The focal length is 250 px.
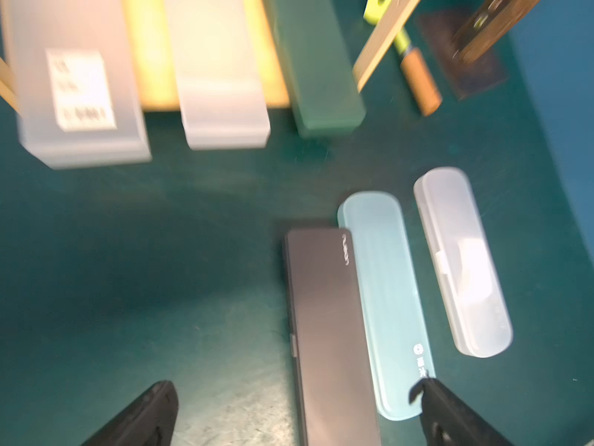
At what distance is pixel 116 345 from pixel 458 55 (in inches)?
21.74

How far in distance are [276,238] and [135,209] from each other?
125 millimetres

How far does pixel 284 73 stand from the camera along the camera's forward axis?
0.245 m

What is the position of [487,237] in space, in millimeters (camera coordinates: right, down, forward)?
(256, 19, 333)

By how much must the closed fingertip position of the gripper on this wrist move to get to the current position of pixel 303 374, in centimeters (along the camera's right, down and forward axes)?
(0.4, 6.6, 11.3)

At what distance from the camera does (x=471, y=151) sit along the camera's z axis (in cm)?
36.2

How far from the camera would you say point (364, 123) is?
0.313 meters

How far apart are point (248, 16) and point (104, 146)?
18.1 cm

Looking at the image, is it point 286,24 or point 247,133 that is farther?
point 286,24

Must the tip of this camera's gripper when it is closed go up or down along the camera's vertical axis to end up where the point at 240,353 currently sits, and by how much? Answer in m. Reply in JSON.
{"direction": "down", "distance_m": 0.053}

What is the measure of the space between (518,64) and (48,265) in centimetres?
69.9

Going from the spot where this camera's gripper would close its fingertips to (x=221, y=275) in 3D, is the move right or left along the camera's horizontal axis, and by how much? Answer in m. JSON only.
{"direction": "left", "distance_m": 0.070}

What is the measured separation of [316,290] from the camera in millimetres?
226

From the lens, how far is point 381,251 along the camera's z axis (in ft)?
0.867

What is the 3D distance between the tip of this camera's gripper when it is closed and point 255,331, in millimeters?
141

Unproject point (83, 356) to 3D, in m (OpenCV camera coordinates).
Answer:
(-0.159, 0.093, 0.182)

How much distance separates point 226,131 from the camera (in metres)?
0.210

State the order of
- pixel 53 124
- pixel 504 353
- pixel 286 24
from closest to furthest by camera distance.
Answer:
pixel 53 124
pixel 286 24
pixel 504 353

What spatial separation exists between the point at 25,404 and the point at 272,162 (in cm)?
25.7

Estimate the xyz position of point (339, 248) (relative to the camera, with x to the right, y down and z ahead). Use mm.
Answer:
(41, 24, 242)

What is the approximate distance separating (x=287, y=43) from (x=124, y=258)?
0.764 feet

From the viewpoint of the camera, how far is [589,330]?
0.353m

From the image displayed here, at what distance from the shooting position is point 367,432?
21.1cm

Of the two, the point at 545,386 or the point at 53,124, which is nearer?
the point at 53,124

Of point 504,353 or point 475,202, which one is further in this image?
point 475,202

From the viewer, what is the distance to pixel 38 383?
17.2 centimetres

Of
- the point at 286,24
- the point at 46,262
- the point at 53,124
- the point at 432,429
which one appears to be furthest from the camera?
the point at 286,24
